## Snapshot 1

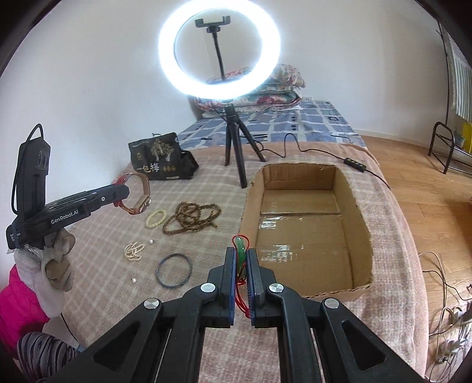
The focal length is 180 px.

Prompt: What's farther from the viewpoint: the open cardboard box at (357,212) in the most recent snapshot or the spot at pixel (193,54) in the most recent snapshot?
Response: the spot at pixel (193,54) in the most recent snapshot

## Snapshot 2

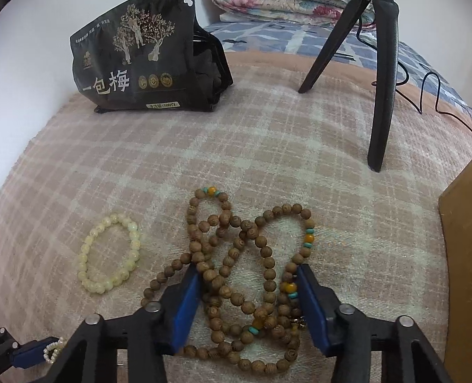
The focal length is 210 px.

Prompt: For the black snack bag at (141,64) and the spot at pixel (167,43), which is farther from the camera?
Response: the black snack bag at (141,64)

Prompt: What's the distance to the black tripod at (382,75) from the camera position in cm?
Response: 12.2 cm

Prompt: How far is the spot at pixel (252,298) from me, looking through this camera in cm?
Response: 10.3 cm

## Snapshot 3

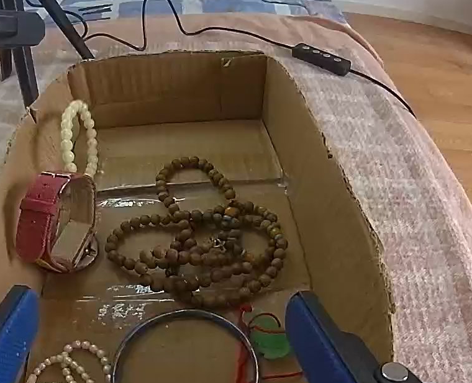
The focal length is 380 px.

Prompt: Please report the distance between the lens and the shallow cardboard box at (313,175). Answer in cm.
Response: 22.1 cm

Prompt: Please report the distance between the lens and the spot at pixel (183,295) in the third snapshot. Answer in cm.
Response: 19.8 cm

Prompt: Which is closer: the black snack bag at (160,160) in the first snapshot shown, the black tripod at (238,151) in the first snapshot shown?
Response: the black tripod

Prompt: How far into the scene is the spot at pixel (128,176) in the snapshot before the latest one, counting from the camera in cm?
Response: 17.1 cm

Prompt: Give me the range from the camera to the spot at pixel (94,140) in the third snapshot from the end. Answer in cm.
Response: 54.0 cm

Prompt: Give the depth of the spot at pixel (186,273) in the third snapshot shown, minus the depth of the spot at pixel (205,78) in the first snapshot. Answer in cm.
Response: -106.2 cm

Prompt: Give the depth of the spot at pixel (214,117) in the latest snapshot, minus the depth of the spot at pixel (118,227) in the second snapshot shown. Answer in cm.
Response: 17.1 cm

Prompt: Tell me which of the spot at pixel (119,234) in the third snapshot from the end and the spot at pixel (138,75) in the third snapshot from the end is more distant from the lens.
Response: the spot at pixel (138,75) in the third snapshot from the end

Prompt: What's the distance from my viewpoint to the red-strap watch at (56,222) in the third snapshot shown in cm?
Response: 17.6 cm

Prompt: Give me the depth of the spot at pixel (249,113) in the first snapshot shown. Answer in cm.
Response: 110.4 cm

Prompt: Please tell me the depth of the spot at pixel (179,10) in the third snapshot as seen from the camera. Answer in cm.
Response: 57.7 cm

